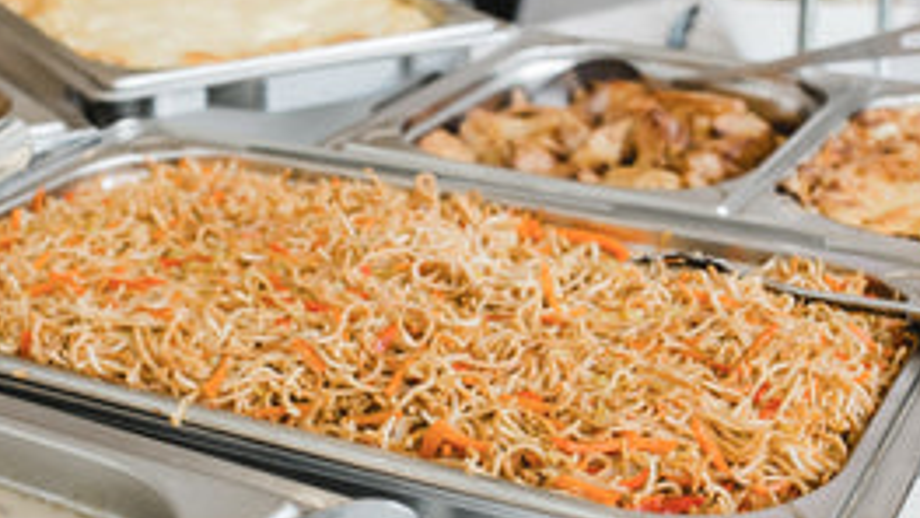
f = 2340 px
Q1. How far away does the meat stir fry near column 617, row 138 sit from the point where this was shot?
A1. 144.6 centimetres

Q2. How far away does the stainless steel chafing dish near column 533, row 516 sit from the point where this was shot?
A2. 97.3 centimetres

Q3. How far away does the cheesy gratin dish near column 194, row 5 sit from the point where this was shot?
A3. 172.2 centimetres

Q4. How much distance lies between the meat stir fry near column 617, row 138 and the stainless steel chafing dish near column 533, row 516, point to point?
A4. 51.4 centimetres

